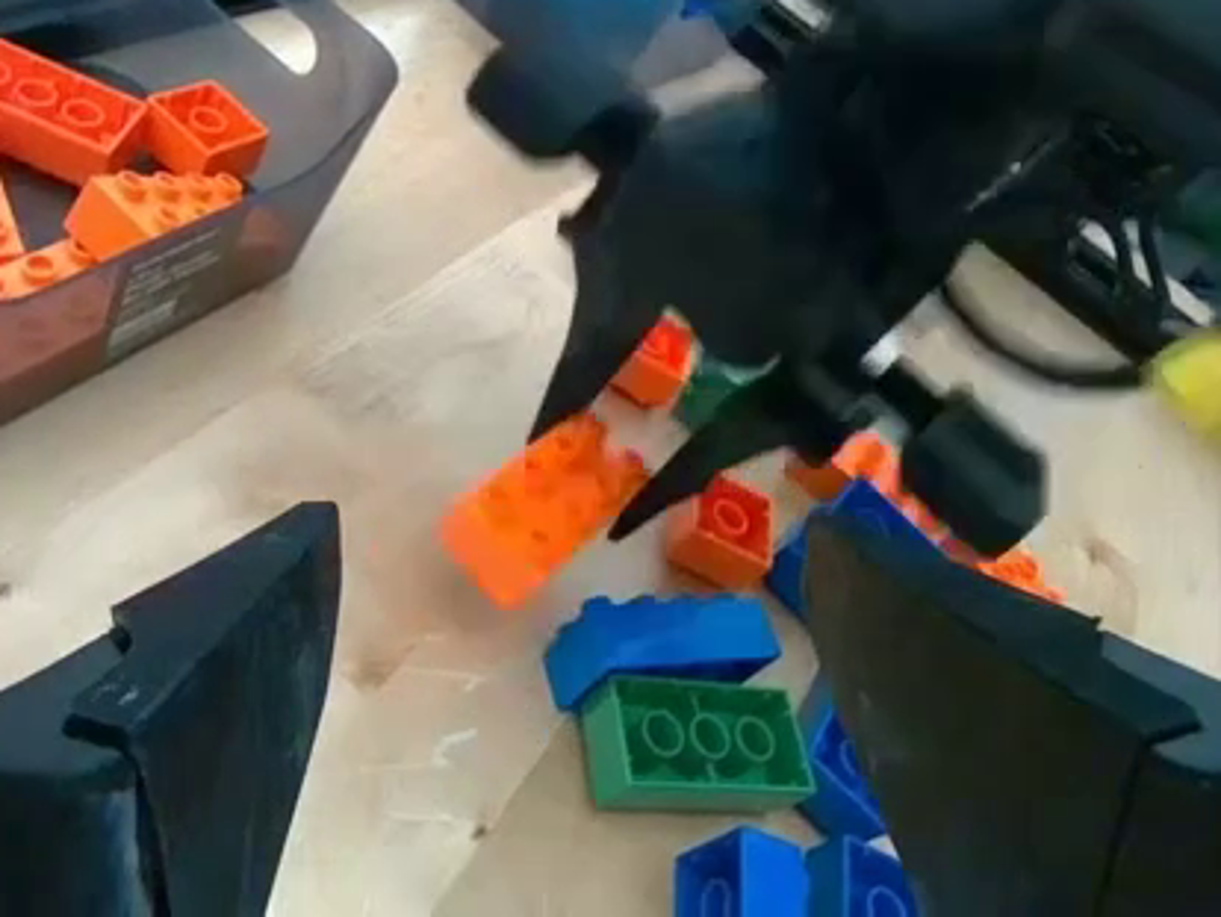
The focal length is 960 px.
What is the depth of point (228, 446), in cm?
29.8
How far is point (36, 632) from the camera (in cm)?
24.0
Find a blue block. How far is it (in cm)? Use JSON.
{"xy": [697, 638], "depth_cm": 28.4}
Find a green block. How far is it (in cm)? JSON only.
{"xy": [691, 741], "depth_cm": 27.6}
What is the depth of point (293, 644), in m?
0.087
